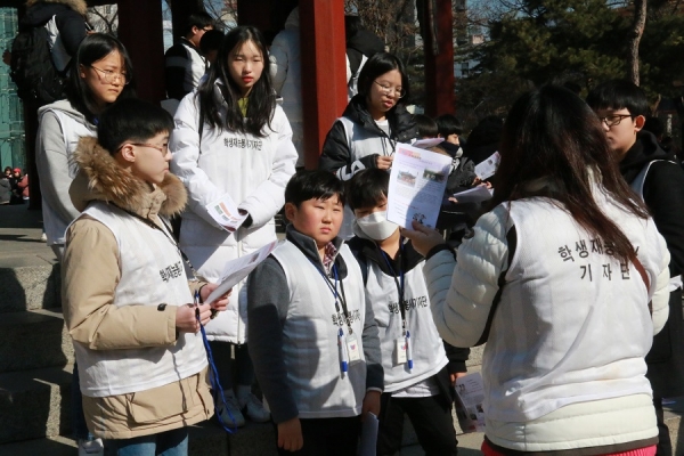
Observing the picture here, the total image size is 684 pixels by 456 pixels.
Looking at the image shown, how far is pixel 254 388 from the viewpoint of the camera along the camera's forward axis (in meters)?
4.78

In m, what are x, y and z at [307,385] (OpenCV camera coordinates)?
(-0.14, 0.62, 3.63)

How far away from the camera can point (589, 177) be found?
2492mm

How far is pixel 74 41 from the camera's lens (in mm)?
5332

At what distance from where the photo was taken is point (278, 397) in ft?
11.4

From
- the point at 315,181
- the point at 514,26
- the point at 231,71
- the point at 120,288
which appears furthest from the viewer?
the point at 514,26

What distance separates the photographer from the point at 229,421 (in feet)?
14.4

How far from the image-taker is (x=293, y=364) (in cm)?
364

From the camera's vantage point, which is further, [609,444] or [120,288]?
[120,288]

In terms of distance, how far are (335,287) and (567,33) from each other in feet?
80.5

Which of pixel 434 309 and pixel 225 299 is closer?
pixel 434 309

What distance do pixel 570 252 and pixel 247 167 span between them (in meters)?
2.39

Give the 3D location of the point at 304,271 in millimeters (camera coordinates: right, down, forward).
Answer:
(-147, 174, 3674)

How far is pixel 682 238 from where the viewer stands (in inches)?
150

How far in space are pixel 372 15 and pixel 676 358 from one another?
868 inches

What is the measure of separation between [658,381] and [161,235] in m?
2.22

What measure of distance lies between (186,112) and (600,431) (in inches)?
109

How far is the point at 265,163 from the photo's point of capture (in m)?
4.60

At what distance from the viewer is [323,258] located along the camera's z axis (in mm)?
3744

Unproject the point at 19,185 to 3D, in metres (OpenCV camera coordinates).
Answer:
(-9.43, -1.25, 27.16)

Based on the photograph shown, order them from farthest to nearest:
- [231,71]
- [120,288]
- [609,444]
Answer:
[231,71] → [120,288] → [609,444]

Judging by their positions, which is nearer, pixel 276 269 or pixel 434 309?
pixel 434 309

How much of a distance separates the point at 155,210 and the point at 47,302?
2310mm
